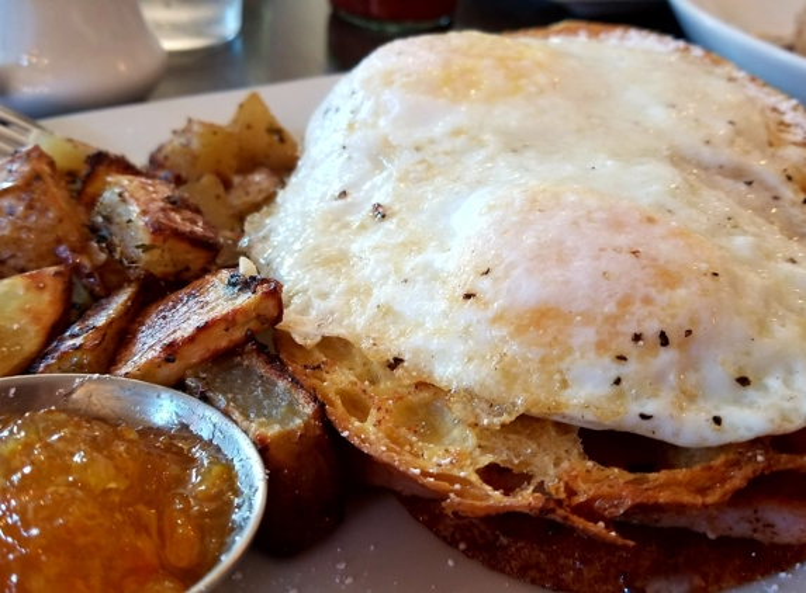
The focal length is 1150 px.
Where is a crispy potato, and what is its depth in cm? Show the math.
Location: (277, 444)
Opposite edges: (235, 352), (320, 537)
Apparent size = √((320 - 235)² + (537 - 352)²) = 204 px
True size ≈ 3.6 cm
Depth = focal length · true size / apparent size = 1150 · 3.6 / 204 = 20.3 cm
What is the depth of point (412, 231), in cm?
23.5
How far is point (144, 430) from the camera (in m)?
0.197
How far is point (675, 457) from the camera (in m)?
0.207
